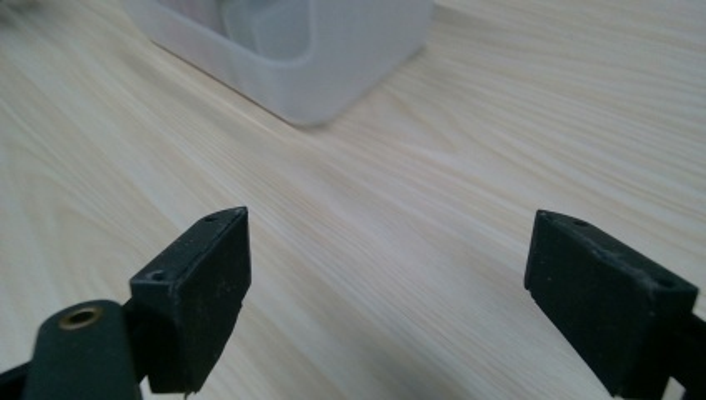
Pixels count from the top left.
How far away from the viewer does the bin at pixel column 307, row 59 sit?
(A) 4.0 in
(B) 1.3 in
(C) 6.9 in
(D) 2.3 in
C
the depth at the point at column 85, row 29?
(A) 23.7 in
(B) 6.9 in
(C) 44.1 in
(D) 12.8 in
D
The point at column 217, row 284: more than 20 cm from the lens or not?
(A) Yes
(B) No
B
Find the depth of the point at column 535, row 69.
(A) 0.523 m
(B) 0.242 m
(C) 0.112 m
B
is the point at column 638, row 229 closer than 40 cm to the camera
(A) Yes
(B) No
A
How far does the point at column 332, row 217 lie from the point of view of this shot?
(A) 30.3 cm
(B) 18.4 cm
B
